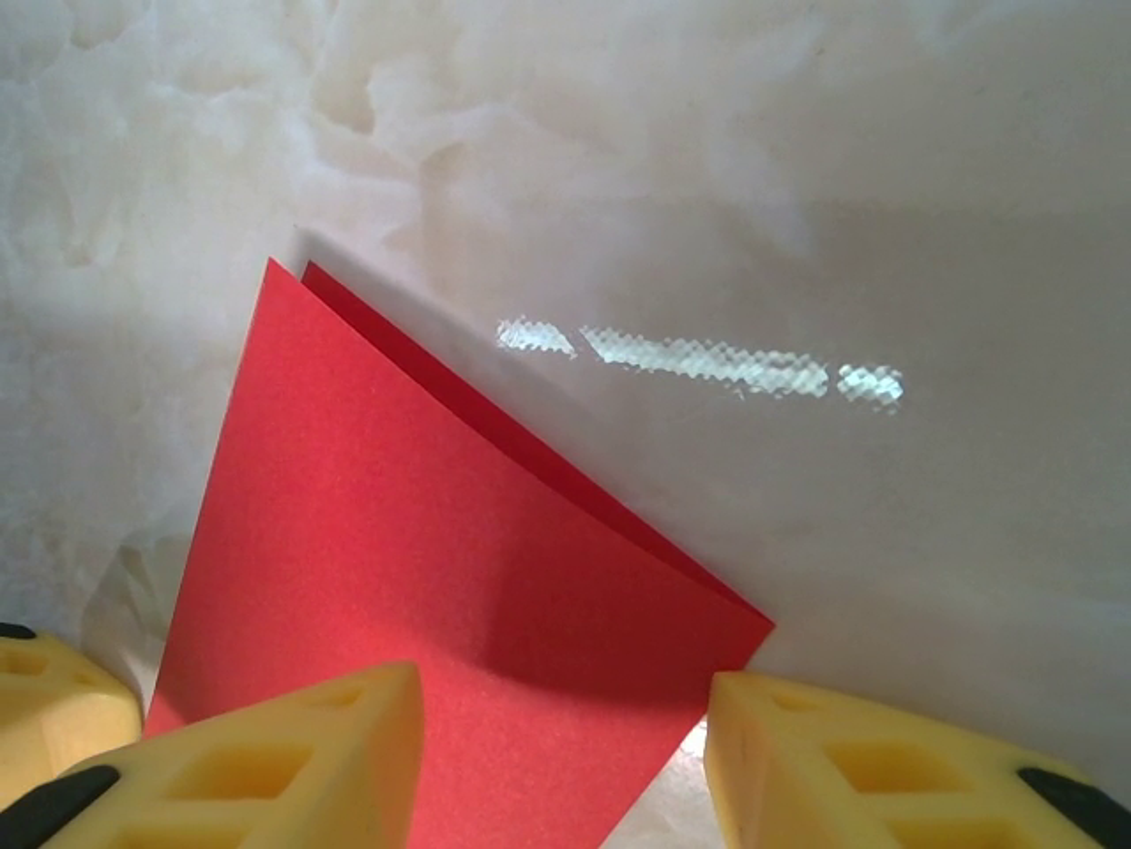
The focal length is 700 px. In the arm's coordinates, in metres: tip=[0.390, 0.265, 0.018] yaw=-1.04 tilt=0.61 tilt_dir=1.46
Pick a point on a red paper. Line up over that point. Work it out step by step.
Red paper: pixel (375, 529)
Spot straight below the gripper: (592, 675)
Offset right in the image ≈ -0.039 m
Offset up in the image ≈ 0.016 m
Image right, in the arm's axes = (cos(yaw), sin(yaw)) = (cos(-1.04), sin(-1.04)) = (0.506, -0.862)
Image up, in the arm's axes = (-sin(yaw), cos(yaw)) = (0.862, 0.506)
Move = offset right × image right + offset up × image up = -0.039 × (0.506, -0.862) + 0.016 × (0.862, 0.506) = (-0.006, 0.042) m
New position = tip + move = (0.390, 0.265) + (-0.006, 0.042) = (0.384, 0.307) m
Distance to move = √((-0.006)² + 0.042²) = 0.042 m
Lined up before moving (within 0.02 m)? 0.042 ≥ 0.02, so no
